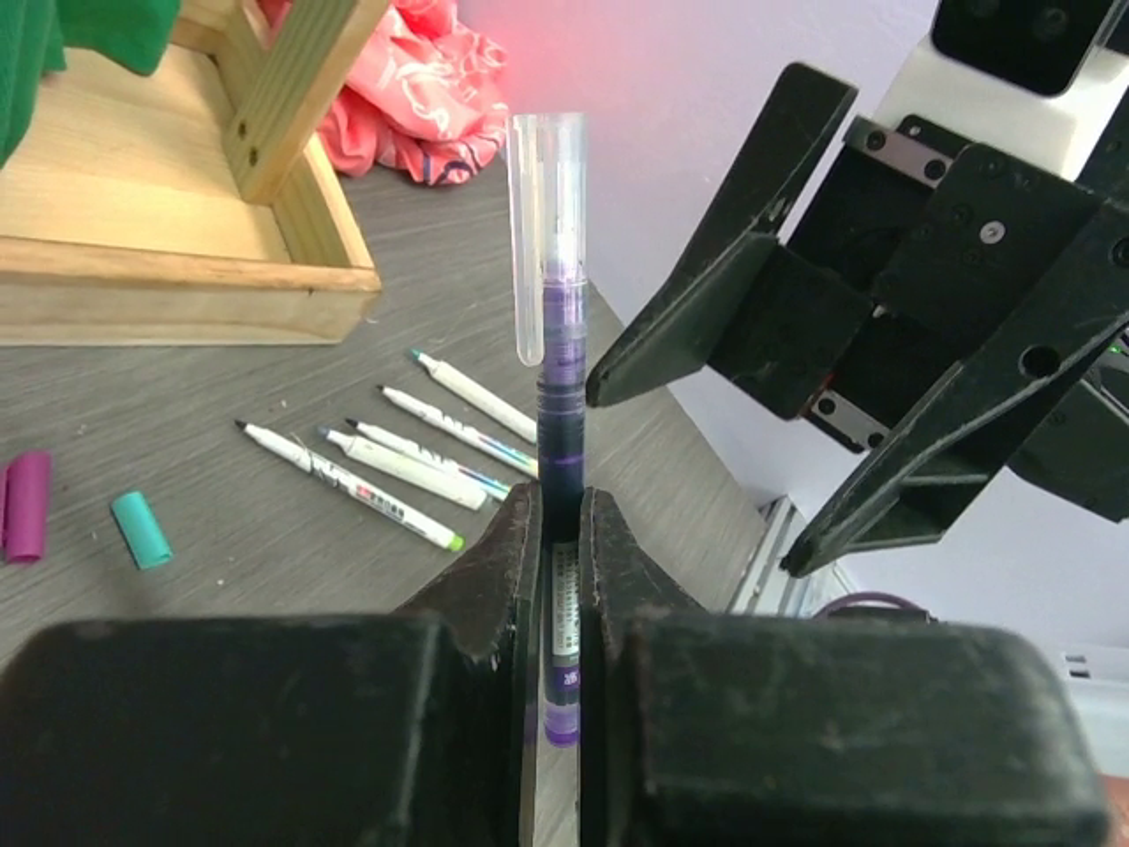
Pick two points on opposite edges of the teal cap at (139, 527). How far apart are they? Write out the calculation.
Physical size ~ 3.1 cm
Edges: (124, 497), (158, 564)
Size in pixels = sqrt((158 - 124)**2 + (564 - 497)**2) = 75 px
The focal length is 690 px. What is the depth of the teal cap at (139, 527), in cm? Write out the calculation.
Distance = focal length * physical size / size in pixels = 690 * 3.1 / 75 = 28.5 cm
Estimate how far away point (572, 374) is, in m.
0.13
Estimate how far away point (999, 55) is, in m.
0.19
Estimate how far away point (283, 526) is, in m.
0.33
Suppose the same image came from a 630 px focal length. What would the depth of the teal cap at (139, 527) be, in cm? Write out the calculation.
Distance = focal length * physical size / size in pixels = 630 * 3.1 / 75 = 26.0 cm
